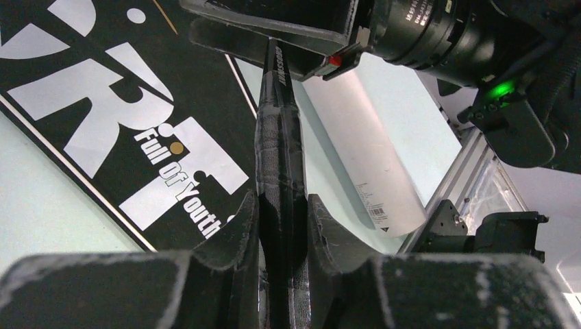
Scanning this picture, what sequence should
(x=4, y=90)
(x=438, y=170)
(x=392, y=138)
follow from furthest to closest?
1. (x=438, y=170)
2. (x=392, y=138)
3. (x=4, y=90)

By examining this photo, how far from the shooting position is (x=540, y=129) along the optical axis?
0.583 ft

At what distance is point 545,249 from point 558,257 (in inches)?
0.42

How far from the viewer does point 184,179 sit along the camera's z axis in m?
0.270

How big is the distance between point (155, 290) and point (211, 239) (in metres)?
0.056

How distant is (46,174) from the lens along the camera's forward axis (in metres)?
0.230

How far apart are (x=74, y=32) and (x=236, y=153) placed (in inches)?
6.83

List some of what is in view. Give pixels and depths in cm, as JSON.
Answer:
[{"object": "black tape-wrapped grip", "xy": [279, 150], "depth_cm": 13.2}]

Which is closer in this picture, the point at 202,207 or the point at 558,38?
the point at 558,38

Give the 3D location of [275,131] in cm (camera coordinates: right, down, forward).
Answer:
(-0.8, -1.6, 13.5)

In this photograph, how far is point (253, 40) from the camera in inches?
7.59

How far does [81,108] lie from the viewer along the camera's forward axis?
0.793 feet

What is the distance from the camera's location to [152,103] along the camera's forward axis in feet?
0.892

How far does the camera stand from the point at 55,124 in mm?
230

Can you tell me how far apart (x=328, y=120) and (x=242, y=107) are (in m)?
0.104

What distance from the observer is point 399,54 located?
0.618ft

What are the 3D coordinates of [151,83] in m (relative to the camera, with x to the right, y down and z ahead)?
(-0.133, -0.076, 0.276)

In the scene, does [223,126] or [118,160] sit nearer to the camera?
[118,160]
